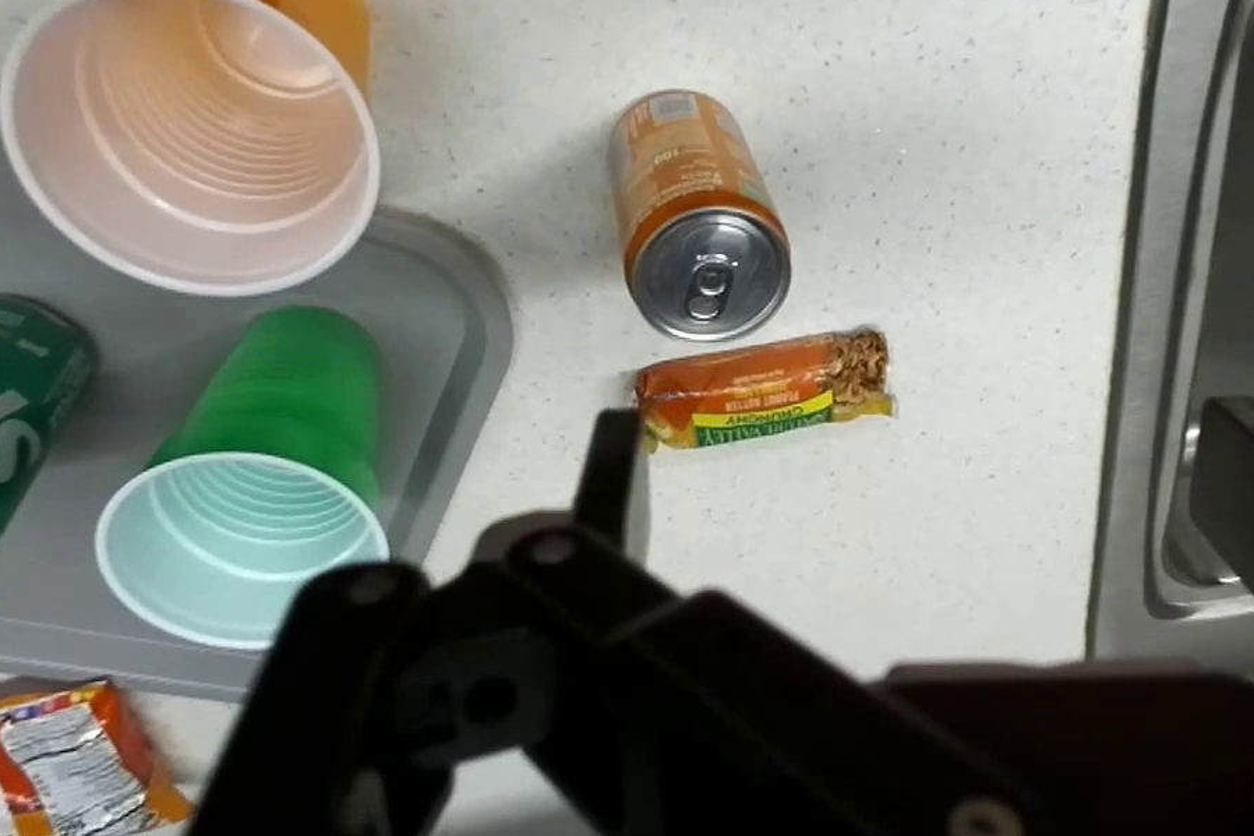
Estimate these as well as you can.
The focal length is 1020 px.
- depth at the snack located at (x=760, y=391): 0.47 m
- the orange can located at (x=699, y=226) width estimate: 0.05 m
- larger camera distance the green cup located at (x=240, y=517) or the orange can located at (x=699, y=226): The green cup
